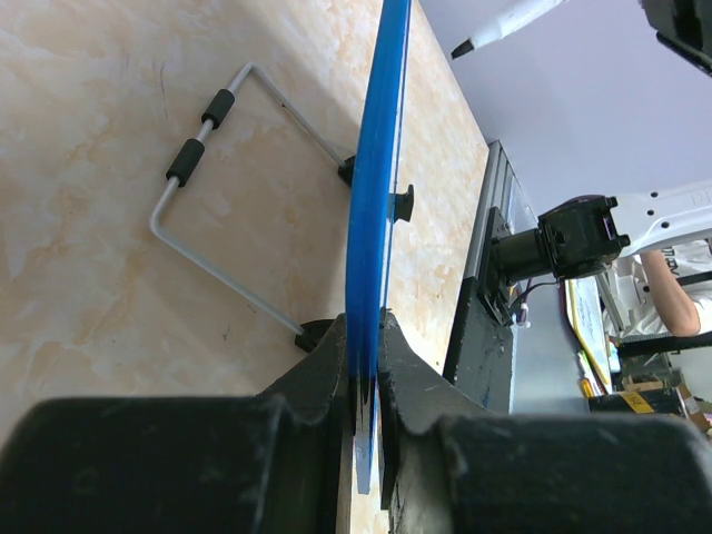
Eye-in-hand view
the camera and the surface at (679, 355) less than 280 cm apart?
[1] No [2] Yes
[1]
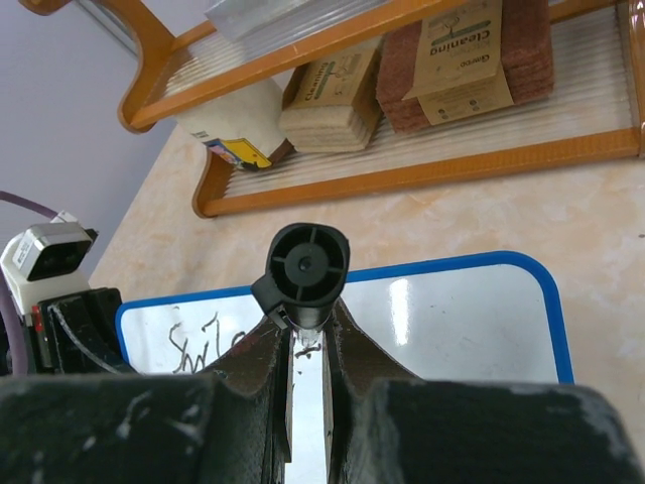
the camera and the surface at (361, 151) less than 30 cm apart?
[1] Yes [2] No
[2]
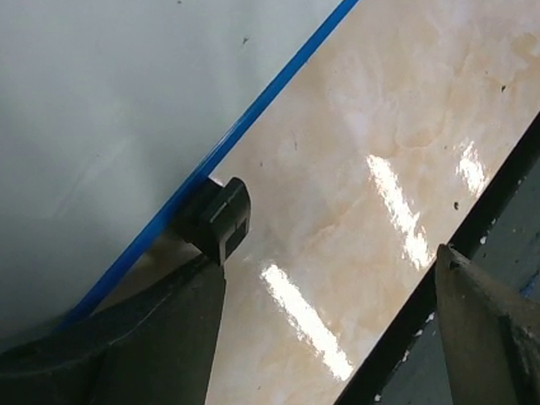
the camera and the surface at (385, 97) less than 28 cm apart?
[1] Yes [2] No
[1]
